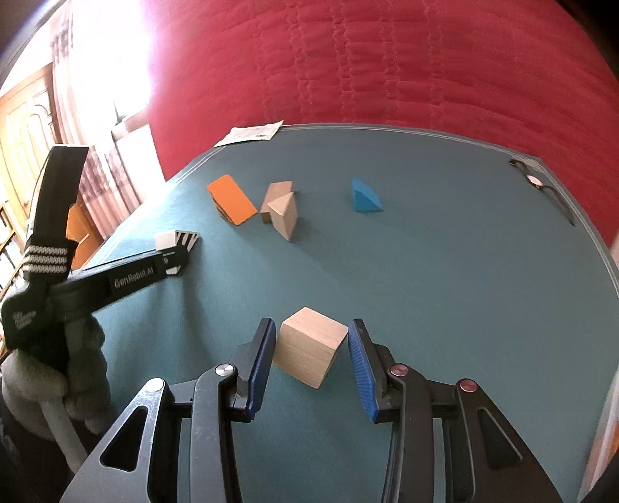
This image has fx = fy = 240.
Prompt: What depth would a depth sensor at the camera report for the point at 403,168, in cm? Leave out the unit.
Response: 28.8

Prompt: Distance of the point at 407,344 from the lens, in cm? Leave out the unit.
Response: 13.3

Prompt: distance from the point at 131,242 to the point at 407,239, in cm? Leave out the unit.
Response: 33.6

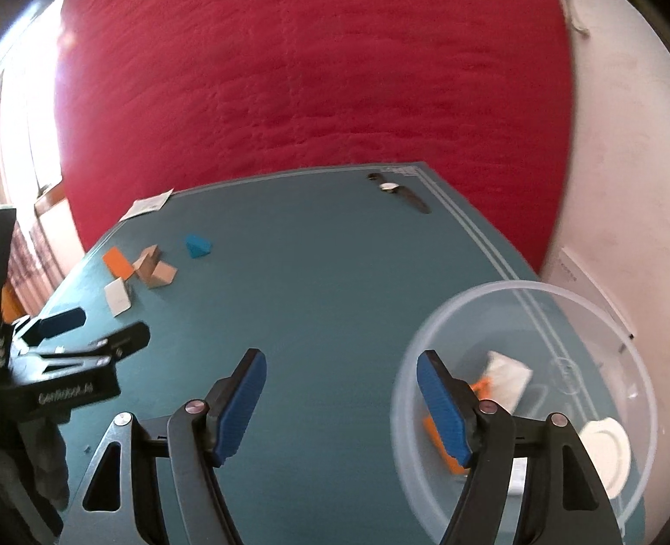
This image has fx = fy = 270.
Prompt: What depth would a depth sensor at the camera report for the point at 540,293, in cm? Leave out the unit.
Response: 18.3

Prompt: Distance of the point at 183,302 from the lens, in cm? Leave out the unit.
Response: 25.6

Prompt: distance from the point at 540,293 to the point at 391,155, in cm? Leave out the unit.
Response: 49.2

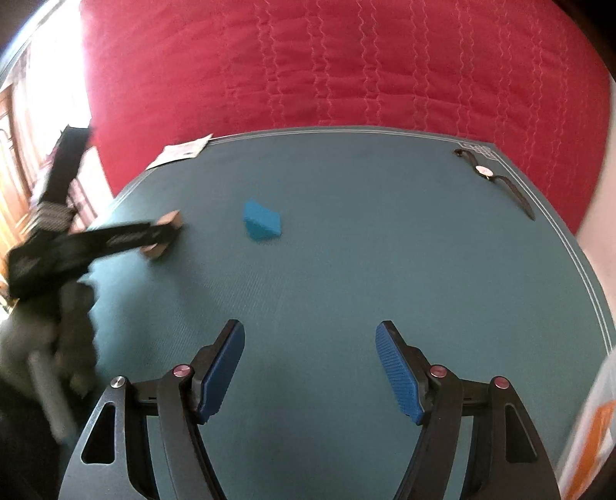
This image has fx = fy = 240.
Prompt: What depth would a depth sensor at the camera report for the point at 271,293, in cm? Leave out the unit.
Response: 16.8

Prompt: Distance of the point at 426,229 from the lens, in cm? Leave out the unit.
Response: 19.7

Prompt: distance from the point at 271,293 to the point at 149,292, in cm? Leave out the unit.
Response: 11.7

